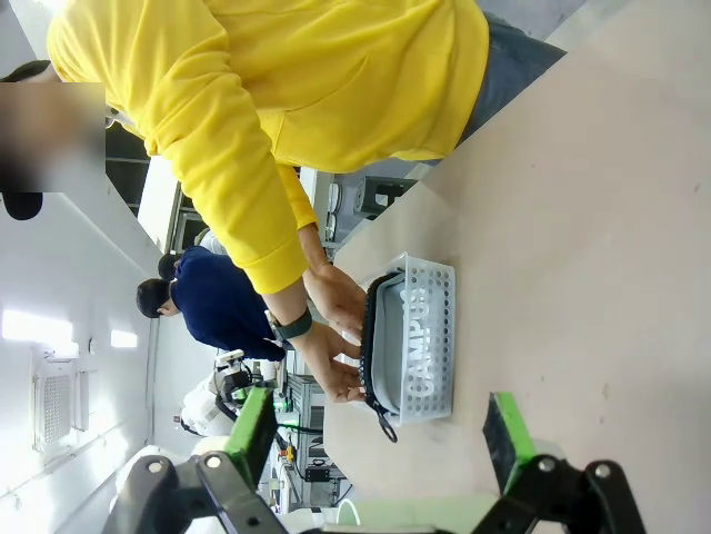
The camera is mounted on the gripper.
Q1. Which is the far one, pixel 143,204 or pixel 416,45?
A1. pixel 143,204

Q2. Find the depth of pixel 153,376. Use mm. Roughly is fine. Leave out the unit.
A2. 5086

Q3. Does the camera see pixel 419,511 from a shorter distance than pixel 306,98? Answer yes or no.
A3. Yes

Q4. How far apart, point to point, are pixel 153,376 and pixel 469,191? Use mm. Roughly is fine. Leave out the unit.
A4. 5691

Q5. am i right that pixel 469,191 is further from camera than pixel 117,269
Answer yes or no.
A5. No

